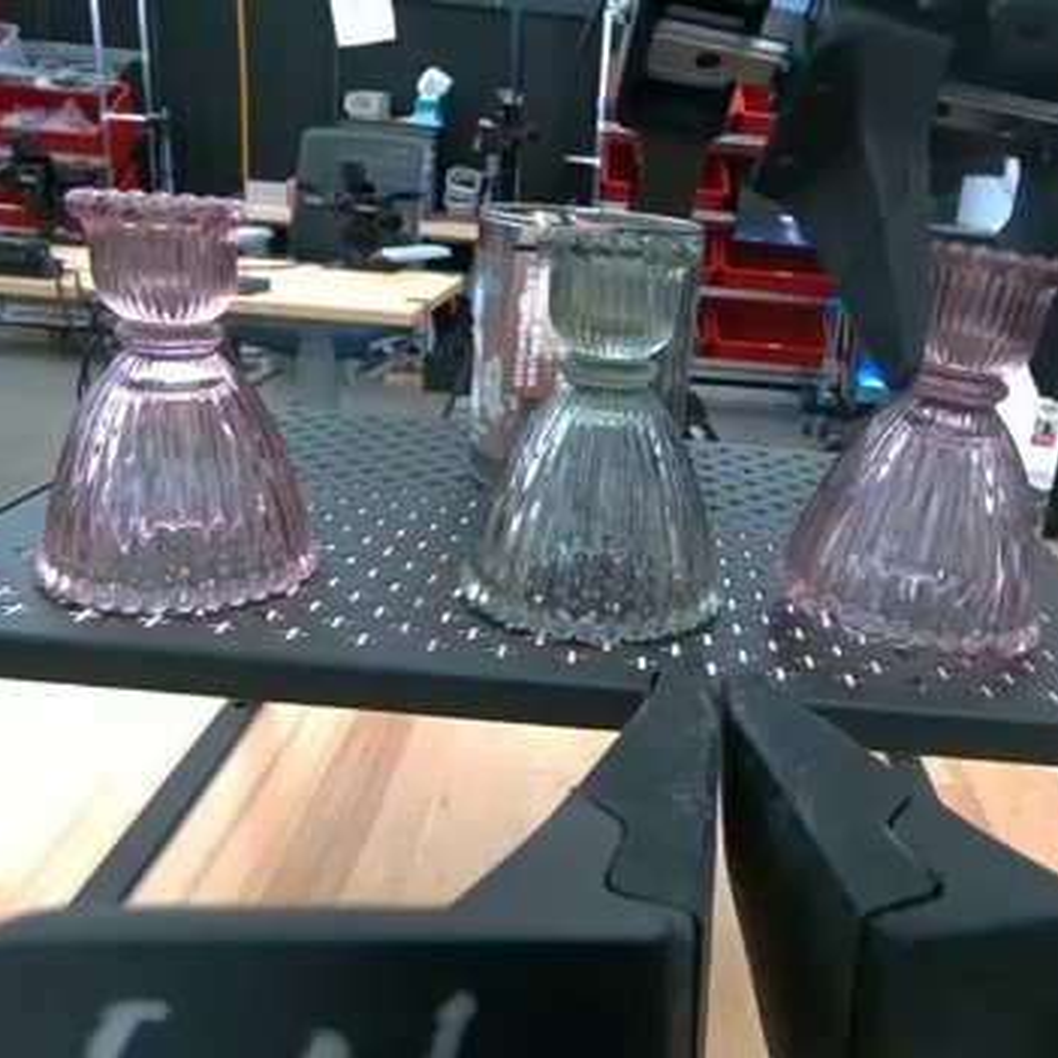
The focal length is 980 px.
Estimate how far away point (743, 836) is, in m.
0.09
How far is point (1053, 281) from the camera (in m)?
0.21
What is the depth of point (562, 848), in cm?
6.6
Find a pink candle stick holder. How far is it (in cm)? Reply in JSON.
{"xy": [179, 408], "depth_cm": 22.3}
